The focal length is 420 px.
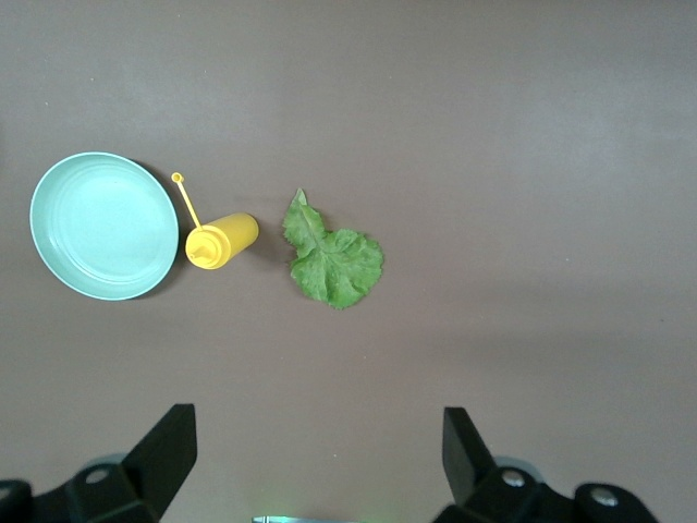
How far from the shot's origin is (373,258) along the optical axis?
22.66 inches

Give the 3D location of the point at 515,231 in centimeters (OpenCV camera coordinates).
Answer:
(22.2, -4.4, 56.9)

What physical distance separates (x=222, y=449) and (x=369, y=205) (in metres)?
0.437

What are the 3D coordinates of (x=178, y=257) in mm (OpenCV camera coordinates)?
(-243, -8, 588)

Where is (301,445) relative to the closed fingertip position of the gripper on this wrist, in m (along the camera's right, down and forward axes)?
(-0.067, 0.219, 0.481)

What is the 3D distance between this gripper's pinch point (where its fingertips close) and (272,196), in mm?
441

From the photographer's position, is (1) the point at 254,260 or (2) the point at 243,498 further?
(2) the point at 243,498

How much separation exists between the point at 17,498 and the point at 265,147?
50.2 centimetres

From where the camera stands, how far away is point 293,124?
54.7 cm

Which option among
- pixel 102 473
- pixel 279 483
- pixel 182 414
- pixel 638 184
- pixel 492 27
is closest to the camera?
pixel 102 473

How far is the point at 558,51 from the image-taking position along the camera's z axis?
52.2 centimetres

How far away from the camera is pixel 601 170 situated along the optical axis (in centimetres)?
55.0

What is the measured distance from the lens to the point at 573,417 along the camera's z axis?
625 millimetres

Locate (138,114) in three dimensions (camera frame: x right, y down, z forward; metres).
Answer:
(-0.279, -0.195, 0.549)

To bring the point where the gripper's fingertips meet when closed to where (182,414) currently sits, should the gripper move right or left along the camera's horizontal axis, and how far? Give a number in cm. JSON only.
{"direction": "left", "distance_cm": 4.6}

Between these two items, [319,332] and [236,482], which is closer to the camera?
[319,332]

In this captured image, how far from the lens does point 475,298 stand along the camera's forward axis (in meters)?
0.590

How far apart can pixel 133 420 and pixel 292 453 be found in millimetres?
250

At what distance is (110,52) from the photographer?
533 mm

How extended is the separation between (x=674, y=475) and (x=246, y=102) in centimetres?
83.1

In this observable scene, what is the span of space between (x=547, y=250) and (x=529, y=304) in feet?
0.261

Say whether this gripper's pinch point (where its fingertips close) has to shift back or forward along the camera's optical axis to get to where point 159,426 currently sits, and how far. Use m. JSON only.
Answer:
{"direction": "back", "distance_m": 0.033}

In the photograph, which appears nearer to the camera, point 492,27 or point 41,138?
point 492,27

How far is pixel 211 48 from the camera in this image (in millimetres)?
529

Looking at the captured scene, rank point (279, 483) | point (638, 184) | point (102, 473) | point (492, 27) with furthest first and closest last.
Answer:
1. point (279, 483)
2. point (638, 184)
3. point (492, 27)
4. point (102, 473)

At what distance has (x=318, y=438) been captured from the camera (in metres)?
0.641

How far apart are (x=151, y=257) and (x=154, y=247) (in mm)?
14
